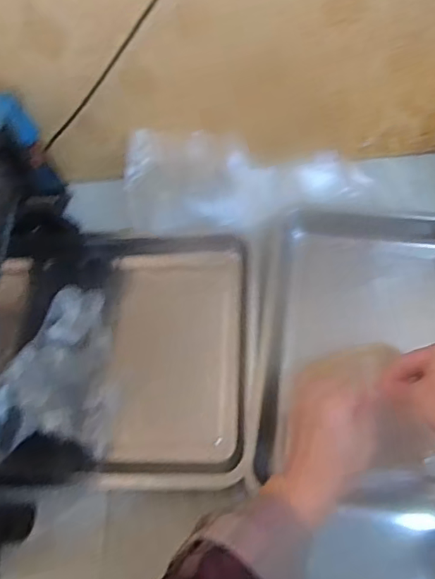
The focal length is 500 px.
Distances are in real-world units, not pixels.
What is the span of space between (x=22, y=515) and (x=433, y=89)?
0.771 m

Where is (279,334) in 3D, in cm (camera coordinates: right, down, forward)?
(8.8, 5.7, 70.6)

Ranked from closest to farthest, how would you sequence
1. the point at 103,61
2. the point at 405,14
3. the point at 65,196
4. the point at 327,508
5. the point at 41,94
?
the point at 327,508, the point at 405,14, the point at 103,61, the point at 41,94, the point at 65,196

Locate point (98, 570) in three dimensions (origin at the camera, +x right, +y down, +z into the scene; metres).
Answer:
(-0.131, 0.311, 0.647)

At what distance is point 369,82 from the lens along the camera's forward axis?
2.134 ft

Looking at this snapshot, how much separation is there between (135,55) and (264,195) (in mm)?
281

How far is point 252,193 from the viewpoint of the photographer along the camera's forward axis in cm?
76.0

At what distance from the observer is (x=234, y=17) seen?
55.5 cm

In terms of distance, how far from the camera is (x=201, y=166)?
73.1 cm

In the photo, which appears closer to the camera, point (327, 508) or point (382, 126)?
point (327, 508)

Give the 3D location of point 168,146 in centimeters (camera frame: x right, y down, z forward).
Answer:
(-7.1, -21.1, 71.3)

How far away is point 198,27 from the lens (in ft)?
1.871

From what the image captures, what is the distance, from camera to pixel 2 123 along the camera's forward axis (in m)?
0.600

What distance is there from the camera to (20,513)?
0.681 m

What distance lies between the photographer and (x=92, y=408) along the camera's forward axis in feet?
2.345

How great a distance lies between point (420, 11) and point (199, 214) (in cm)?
41.1

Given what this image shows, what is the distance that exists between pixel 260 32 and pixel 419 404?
0.459 meters

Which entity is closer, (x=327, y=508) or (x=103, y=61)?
(x=327, y=508)

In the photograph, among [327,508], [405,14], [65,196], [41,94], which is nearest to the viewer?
[327,508]

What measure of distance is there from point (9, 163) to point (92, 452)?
37.8cm

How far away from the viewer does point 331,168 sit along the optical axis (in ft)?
2.516

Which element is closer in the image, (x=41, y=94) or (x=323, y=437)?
(x=323, y=437)

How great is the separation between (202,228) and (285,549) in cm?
44.6
